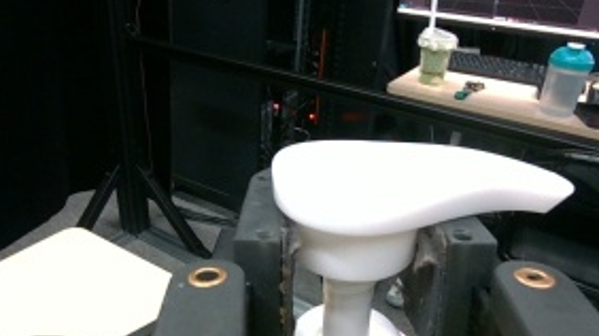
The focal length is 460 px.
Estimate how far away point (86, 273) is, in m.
0.640
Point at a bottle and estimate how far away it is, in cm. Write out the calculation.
Pixel: (570, 66)
Opposite edges: (551, 113), (578, 44)
Span in pixels = √((578 − 551)² + (113 − 44)²) = 74 px
Physical span ≈ 16.0 cm
Depth = focal length × physical span ÷ span in pixels = 460 × 16.0 ÷ 74 = 99.5 cm
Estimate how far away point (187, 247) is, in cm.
169.4
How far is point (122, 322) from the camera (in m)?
0.567
